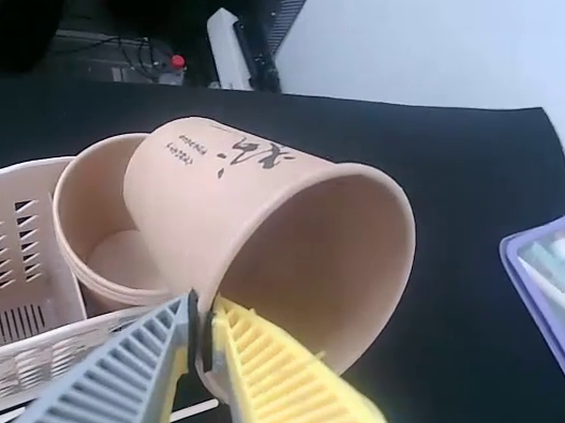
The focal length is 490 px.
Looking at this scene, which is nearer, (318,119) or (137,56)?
(318,119)

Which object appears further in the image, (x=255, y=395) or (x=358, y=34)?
(x=358, y=34)

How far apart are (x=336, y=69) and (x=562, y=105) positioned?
0.481 meters

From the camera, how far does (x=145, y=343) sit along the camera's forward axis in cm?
10.4

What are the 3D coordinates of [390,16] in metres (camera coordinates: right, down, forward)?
(0.194, -0.351, 0.906)

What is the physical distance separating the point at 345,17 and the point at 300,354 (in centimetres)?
100.9

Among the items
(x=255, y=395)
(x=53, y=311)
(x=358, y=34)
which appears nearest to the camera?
(x=255, y=395)

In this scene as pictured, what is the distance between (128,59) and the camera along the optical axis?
1247 mm

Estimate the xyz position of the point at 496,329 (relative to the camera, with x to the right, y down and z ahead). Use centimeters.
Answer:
(20.6, 11.4, 48.7)

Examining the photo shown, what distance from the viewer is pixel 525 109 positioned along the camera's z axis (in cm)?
68.3

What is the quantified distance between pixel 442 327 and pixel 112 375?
418mm

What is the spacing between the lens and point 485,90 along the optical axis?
770mm

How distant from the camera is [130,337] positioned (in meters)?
0.102

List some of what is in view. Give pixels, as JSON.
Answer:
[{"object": "cup", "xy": [269, 227]}]

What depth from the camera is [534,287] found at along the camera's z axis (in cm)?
53.6

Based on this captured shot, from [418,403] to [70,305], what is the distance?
29.0 centimetres

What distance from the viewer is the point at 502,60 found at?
2.427ft

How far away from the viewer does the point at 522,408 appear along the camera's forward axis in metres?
0.458
